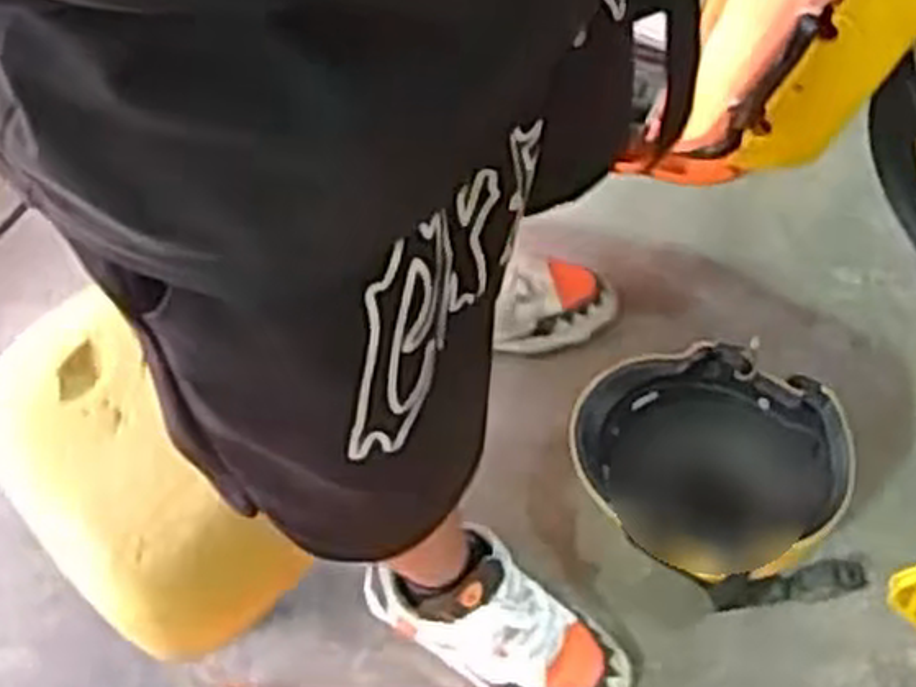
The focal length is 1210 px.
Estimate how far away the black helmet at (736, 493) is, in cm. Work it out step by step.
Edge pixels: (573, 462), (854, 462)
Actual size ≈ 27.3 cm
Size in pixels = 854 − 573 = 281 px
Distance = focal length × actual size / size in pixels = 1210 × 27.3 / 281 = 117.6 cm
